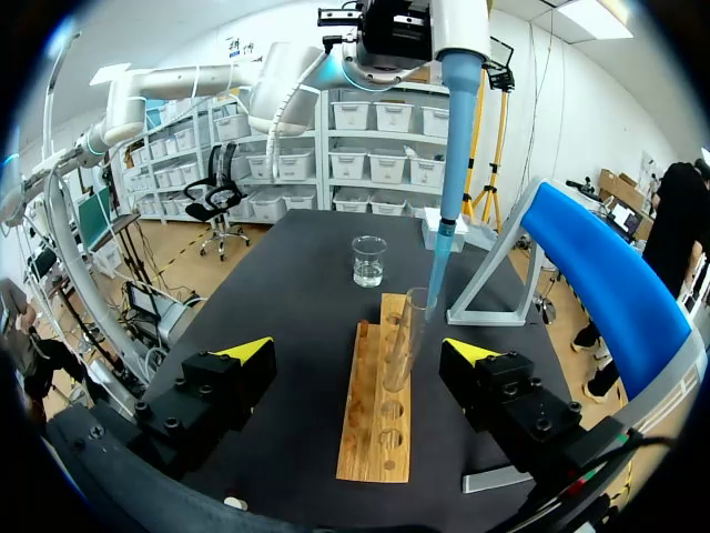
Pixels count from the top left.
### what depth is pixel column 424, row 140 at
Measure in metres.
1.569 m

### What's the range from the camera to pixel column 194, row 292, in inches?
57.3 in

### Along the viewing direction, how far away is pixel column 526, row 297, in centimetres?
33.3 cm

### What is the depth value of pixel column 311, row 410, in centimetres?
25.4 cm

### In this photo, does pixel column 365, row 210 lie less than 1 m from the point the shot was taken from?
no

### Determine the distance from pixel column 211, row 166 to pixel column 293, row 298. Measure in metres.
2.079 m

